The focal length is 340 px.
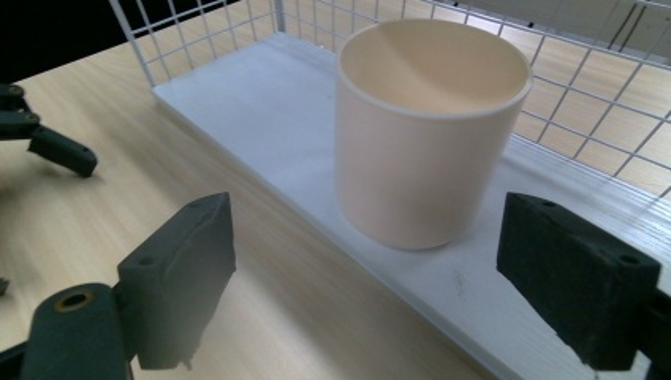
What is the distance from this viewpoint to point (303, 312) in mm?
181

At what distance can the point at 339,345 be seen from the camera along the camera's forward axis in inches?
6.66

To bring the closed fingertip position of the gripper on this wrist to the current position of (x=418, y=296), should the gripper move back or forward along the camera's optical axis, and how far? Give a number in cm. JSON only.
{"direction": "forward", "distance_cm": 5.6}

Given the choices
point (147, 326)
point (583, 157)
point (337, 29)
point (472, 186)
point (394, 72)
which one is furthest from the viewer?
point (337, 29)

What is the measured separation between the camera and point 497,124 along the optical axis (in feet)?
0.42

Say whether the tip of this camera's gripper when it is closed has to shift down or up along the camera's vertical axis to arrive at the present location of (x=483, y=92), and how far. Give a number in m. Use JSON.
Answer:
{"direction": "up", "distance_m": 0.058}

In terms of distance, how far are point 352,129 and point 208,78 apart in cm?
22.2

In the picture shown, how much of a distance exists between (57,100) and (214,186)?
0.686ft

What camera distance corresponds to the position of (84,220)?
225 millimetres

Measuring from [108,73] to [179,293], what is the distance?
1.239ft

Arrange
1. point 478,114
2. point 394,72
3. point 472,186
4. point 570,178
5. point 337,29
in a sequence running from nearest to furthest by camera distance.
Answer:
1. point 478,114
2. point 472,186
3. point 394,72
4. point 570,178
5. point 337,29

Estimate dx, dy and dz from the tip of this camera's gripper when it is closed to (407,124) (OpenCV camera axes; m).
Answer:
(0.018, -0.033, 0.013)

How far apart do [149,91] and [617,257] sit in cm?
36.9

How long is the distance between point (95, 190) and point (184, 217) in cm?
21.1

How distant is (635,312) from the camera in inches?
2.54

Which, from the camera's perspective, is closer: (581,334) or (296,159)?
(581,334)

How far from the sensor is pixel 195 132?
28.5 cm

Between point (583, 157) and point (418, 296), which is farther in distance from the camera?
point (583, 157)

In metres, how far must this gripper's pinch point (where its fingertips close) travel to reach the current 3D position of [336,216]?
0.09

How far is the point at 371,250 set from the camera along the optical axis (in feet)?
0.61

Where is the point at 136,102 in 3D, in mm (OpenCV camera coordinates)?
(-183, -82, 317)

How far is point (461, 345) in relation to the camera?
164 millimetres

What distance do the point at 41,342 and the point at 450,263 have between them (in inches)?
6.58

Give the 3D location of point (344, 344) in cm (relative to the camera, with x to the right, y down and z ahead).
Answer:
(0.5, 7.6, 17.0)

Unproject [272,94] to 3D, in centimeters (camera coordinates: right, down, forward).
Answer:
(-5.2, -8.3, 29.4)

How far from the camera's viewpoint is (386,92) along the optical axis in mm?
191
